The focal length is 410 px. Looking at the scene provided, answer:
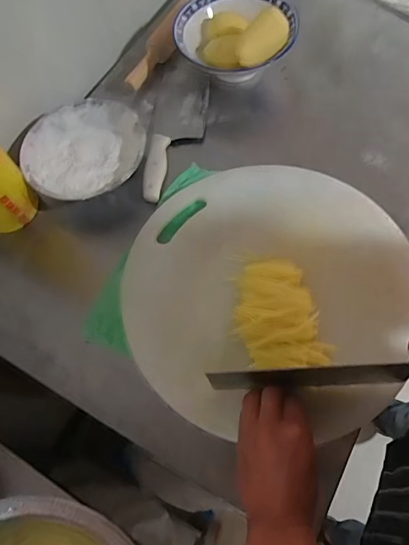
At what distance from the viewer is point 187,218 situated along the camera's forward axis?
0.576 m

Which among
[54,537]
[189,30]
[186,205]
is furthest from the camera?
[189,30]

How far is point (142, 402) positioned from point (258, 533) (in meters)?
0.190

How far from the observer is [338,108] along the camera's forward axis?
66.0cm

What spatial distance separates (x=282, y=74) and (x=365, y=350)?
492mm

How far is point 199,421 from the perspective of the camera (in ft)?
1.493

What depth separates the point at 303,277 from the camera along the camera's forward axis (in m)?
0.508

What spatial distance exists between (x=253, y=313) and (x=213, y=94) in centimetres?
39.3

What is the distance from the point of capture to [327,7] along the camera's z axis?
0.739 metres

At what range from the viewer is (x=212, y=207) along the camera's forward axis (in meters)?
0.578

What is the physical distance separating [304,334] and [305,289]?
5.7 centimetres

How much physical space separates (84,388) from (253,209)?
0.322 m

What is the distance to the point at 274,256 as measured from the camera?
53.1 centimetres

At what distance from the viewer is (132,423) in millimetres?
467

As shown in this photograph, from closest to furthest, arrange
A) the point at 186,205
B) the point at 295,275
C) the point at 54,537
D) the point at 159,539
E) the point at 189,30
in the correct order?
the point at 54,537 < the point at 295,275 < the point at 186,205 < the point at 189,30 < the point at 159,539

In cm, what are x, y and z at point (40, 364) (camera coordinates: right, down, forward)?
(-20.3, 11.4, 50.1)

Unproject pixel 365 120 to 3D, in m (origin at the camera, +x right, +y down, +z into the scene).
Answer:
(0.255, -0.241, 0.642)

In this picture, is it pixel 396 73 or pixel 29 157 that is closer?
pixel 29 157

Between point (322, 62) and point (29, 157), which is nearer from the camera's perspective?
point (29, 157)

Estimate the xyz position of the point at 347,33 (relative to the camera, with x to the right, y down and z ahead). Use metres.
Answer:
(0.251, -0.420, 0.712)

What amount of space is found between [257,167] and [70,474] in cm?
77.1

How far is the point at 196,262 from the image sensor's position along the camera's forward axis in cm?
53.8

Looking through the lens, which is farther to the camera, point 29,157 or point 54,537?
point 29,157
